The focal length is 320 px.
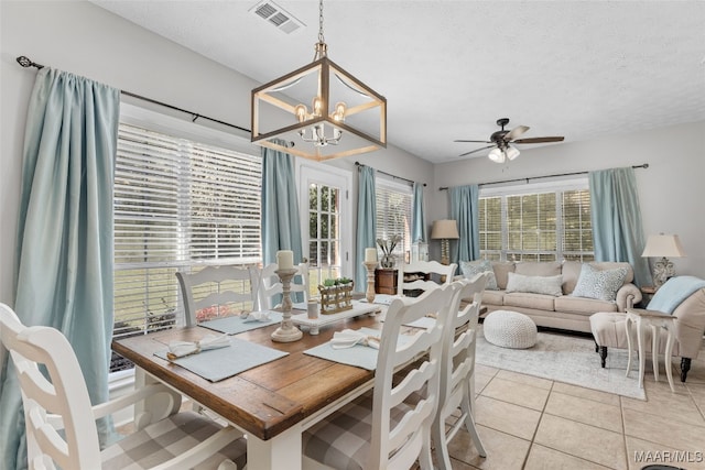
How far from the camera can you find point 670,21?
2.25 meters

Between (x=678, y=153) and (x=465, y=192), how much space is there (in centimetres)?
277

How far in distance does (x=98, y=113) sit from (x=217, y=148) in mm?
900

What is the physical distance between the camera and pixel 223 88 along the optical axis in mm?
2852

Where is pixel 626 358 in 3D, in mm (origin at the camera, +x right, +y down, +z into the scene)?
(2795, 1260, 3318)

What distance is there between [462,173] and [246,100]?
429 centimetres

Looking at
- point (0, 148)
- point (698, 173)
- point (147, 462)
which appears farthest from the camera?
point (698, 173)

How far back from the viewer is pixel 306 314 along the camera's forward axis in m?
1.72

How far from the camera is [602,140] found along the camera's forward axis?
478 cm

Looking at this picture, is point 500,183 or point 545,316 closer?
point 545,316

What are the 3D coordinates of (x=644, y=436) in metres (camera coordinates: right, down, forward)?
(1.82, 1.26, 2.03)

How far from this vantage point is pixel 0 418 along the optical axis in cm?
167

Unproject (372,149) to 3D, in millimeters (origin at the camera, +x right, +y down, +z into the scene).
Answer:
(121, -510, 1931)

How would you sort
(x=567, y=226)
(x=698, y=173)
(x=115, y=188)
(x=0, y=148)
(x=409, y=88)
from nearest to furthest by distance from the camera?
(x=0, y=148) < (x=115, y=188) < (x=409, y=88) < (x=698, y=173) < (x=567, y=226)

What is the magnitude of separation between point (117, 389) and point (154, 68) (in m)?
2.29

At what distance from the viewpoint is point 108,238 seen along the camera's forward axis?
2.08m

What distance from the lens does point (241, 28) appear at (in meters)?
2.33

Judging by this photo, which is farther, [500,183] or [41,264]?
[500,183]

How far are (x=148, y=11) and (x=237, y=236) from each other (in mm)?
1742

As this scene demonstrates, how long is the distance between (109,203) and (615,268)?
5.55 meters

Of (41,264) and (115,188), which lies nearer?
(41,264)

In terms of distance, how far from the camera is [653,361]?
9.12 ft

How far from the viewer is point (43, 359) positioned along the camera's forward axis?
2.17 ft
